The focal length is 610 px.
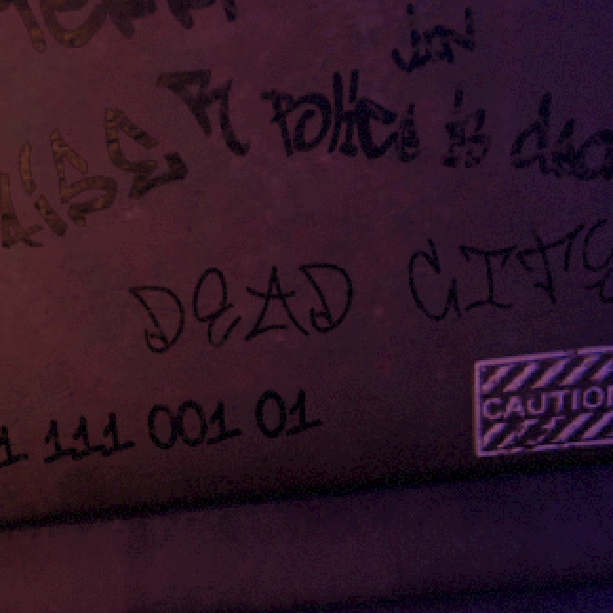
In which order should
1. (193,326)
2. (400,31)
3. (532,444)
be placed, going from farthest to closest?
1. (532,444)
2. (193,326)
3. (400,31)

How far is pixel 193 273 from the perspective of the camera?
3.30 metres

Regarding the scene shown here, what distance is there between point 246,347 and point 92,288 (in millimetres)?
904

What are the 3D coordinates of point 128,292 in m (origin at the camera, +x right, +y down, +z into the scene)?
(-0.98, -0.07, 3.31)

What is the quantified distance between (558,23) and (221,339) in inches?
88.5

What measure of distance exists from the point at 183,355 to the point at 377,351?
109 cm

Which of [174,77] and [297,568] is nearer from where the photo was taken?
[174,77]

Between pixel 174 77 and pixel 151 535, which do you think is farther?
pixel 151 535

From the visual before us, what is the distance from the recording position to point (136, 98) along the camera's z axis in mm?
3108

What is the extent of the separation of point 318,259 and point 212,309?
64cm

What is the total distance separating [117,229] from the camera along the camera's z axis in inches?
127

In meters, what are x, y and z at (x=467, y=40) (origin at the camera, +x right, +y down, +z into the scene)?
(0.75, -1.24, 3.12)

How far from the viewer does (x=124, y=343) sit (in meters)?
3.37

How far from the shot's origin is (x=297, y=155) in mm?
3196

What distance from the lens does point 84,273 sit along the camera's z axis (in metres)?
3.28

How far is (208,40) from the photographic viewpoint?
3.07 m

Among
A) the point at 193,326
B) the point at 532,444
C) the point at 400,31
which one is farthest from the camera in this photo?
the point at 532,444

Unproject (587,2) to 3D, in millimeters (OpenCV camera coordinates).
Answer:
(1290, -1383, 3104)

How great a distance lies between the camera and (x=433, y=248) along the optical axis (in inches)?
131

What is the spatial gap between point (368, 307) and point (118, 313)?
1376 mm

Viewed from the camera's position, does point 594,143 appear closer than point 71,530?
Yes

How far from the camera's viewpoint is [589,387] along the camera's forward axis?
352cm

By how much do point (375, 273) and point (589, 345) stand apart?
1.26 m
